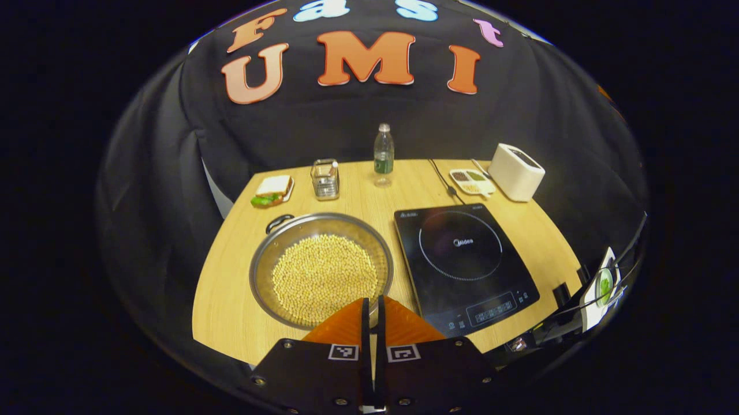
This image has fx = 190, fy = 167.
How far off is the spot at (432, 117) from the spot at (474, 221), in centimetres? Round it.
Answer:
48 centimetres
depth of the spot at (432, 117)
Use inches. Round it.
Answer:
23 inches
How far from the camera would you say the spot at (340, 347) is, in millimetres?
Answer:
67 millimetres
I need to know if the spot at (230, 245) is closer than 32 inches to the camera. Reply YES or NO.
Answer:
YES
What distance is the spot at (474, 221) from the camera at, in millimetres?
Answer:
384 millimetres
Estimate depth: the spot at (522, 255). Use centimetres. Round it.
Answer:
33 centimetres
